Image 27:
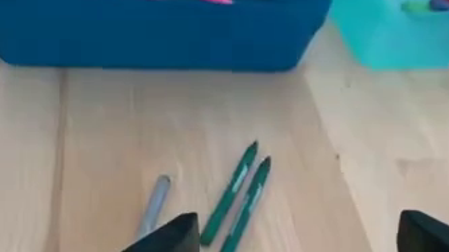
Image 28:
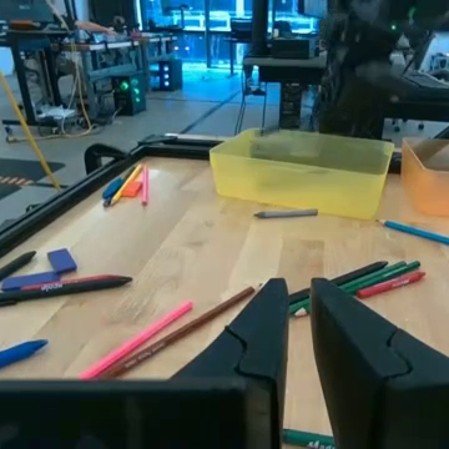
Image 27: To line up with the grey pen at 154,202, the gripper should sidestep left.
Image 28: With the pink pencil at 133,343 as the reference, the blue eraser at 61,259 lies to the left in the picture.
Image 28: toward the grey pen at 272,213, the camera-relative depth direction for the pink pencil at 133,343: farther
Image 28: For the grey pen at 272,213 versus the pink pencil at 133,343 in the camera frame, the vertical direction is up.
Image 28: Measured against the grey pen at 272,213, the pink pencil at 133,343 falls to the left in the image.
